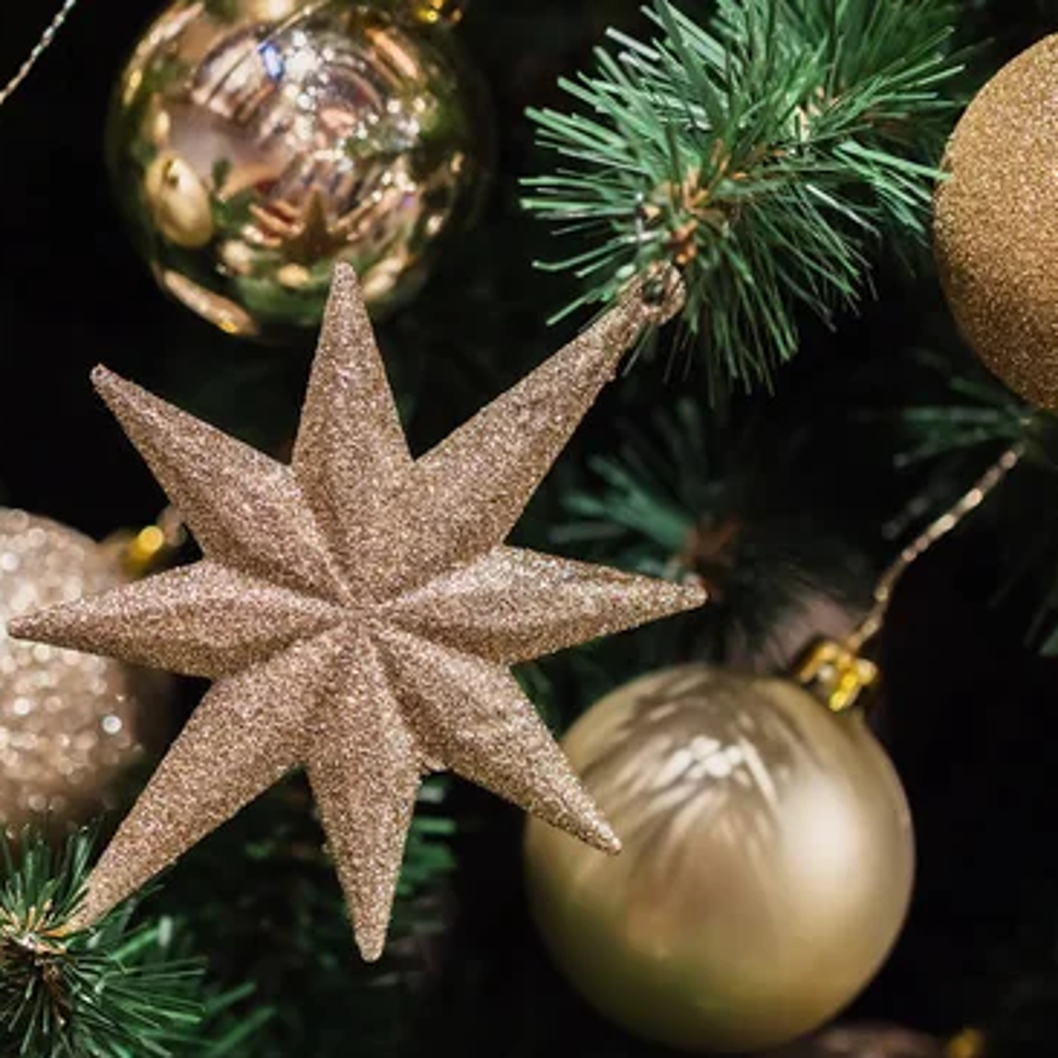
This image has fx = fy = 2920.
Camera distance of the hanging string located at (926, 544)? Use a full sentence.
The distance from the camera to the hanging string located at (926, 544) is 48.7 cm.
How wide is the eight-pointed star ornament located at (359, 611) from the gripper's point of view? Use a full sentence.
The eight-pointed star ornament located at (359, 611) has a width of 10.0 cm.
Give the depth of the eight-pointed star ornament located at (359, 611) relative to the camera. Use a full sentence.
In this image, the depth of the eight-pointed star ornament located at (359, 611) is roughly 42.4 cm.
